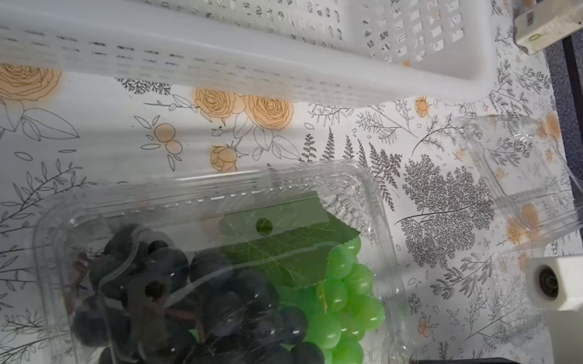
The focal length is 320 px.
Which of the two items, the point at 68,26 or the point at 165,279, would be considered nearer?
the point at 68,26

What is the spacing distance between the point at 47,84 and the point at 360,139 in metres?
0.221

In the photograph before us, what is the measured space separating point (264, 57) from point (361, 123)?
7.04 inches

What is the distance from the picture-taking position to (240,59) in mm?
131

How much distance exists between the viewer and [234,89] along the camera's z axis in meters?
0.228

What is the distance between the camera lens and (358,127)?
0.964ft

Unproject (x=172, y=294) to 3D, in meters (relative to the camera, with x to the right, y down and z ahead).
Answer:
(-0.050, 0.045, 0.136)

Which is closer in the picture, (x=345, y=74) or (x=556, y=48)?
(x=345, y=74)

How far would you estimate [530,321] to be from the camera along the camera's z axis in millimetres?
354

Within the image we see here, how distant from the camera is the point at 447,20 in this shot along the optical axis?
9.41 inches

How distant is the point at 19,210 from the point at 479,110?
1.434ft

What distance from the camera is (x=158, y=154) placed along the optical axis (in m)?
0.210

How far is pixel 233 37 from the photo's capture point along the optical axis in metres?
0.130

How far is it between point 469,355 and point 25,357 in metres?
0.347

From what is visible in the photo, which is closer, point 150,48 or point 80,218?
point 150,48

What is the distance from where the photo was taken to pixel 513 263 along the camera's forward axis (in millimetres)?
361

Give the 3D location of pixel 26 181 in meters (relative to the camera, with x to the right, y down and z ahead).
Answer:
(-0.137, 0.001, 0.177)

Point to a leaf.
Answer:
[287,242]
